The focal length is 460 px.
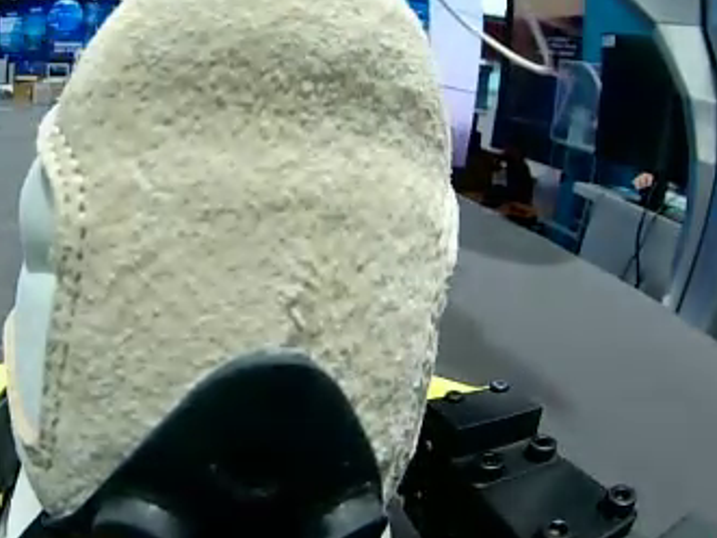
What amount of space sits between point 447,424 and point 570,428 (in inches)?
4.57

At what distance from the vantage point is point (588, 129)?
7.045 feet

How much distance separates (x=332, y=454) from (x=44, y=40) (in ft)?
21.318

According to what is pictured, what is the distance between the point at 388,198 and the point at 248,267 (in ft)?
0.070

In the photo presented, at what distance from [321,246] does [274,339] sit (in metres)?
0.013

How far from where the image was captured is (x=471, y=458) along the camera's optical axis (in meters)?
0.077

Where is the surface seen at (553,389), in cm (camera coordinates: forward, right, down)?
(18.9, 9.0, 5.5)

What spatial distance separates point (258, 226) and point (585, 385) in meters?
0.198

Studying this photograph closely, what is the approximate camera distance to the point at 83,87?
4.7 cm

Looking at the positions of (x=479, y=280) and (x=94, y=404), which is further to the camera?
(x=479, y=280)

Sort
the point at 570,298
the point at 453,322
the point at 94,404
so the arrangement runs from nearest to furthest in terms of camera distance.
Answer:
1. the point at 94,404
2. the point at 453,322
3. the point at 570,298

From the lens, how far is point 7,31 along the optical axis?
4045mm

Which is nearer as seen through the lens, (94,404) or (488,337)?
(94,404)

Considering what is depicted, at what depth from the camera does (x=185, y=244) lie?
51mm

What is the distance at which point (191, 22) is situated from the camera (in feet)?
0.162

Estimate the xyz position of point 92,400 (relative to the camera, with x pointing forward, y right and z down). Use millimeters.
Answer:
(47, -31, 17)

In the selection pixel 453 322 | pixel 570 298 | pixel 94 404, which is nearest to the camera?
pixel 94 404

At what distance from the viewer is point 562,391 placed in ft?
0.621

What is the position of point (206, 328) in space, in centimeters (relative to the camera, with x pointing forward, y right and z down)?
(5.1, -1.7, 0.7)

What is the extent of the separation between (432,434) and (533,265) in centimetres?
28.5

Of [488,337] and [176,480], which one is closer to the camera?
[176,480]

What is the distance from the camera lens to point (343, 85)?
58 millimetres

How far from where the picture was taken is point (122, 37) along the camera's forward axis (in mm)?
47
